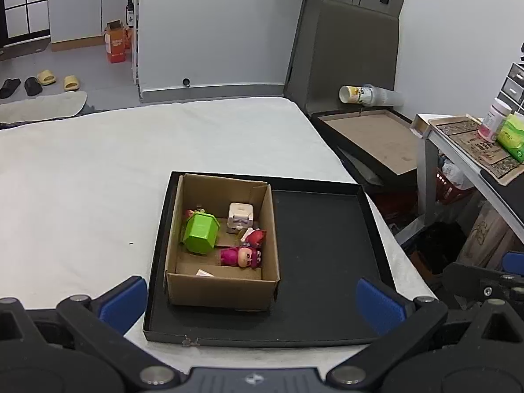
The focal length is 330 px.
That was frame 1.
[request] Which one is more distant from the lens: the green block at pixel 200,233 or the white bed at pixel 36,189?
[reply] the white bed
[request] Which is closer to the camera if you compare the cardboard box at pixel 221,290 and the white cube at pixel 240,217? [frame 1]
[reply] the cardboard box
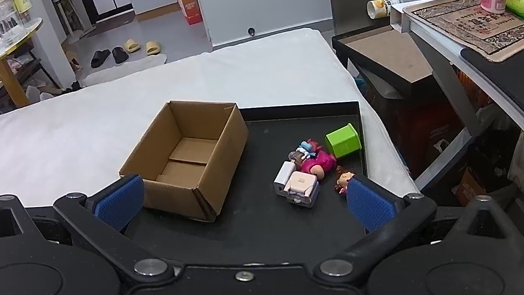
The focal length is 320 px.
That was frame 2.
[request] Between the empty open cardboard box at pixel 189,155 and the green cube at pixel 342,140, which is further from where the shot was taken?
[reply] the empty open cardboard box
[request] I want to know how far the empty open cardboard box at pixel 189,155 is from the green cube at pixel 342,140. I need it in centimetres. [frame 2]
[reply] about 29.7 cm
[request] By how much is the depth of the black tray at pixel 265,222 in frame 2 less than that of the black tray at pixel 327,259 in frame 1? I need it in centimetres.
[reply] 11.3 cm
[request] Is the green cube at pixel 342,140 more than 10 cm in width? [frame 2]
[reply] no
